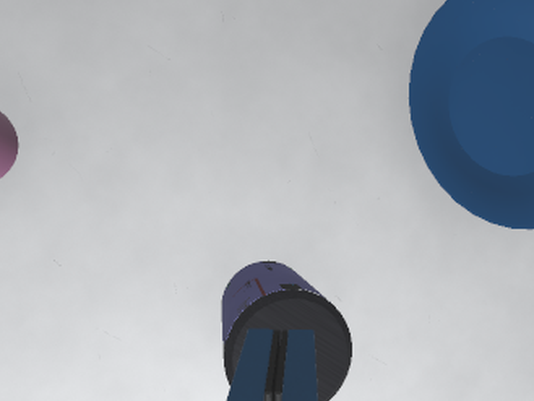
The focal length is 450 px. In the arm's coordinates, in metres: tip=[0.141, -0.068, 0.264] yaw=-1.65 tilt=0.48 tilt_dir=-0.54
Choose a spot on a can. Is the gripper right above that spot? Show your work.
Can: at (284, 312)
Spot straight below the gripper: (241, 262)
Offset right in the picture ≈ 0.015 m
Offset up in the picture ≈ -0.010 m
Picture right, in the arm's axes = (cos(yaw), sin(yaw)) = (cos(-1.65), sin(-1.65)) = (-0.079, -0.997)
Picture up, in the arm's axes = (-sin(yaw), cos(yaw)) = (0.997, -0.079)
Move = offset right × picture right + offset up × picture up = 0.015 × (-0.079, -0.997) + (-0.010) × (0.997, -0.079) = (-0.011, -0.014) m
Target = tip + move = (0.141, -0.068) + (-0.011, -0.014) = (0.130, -0.082) m
Distance to move = √((-0.011)² + (-0.014)²) = 0.018 m
Lined up (within 0.02 m)? 0.018 < 0.02, so yes
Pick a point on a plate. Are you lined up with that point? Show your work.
Plate: at (520, 101)
Spot straight below the gripper: (241, 262)
Offset right in the picture ≈ 0.236 m
Offset up in the picture ≈ 0.136 m
Picture right, in the arm's axes = (cos(yaw), sin(yaw)) = (cos(-1.65), sin(-1.65)) = (-0.079, -0.997)
Picture up, in the arm's axes = (-sin(yaw), cos(yaw)) = (0.997, -0.079)
Move = offset right × picture right + offset up × picture up = 0.236 × (-0.079, -0.997) + 0.136 × (0.997, -0.079) = (0.117, -0.246) m
Target = tip + move = (0.141, -0.068) + (0.117, -0.246) = (0.258, -0.314) m
Distance to move = √(0.117² + (-0.246)²) = 0.272 m
Lined up (within 0.02 m)? 0.272 ≥ 0.02, so no
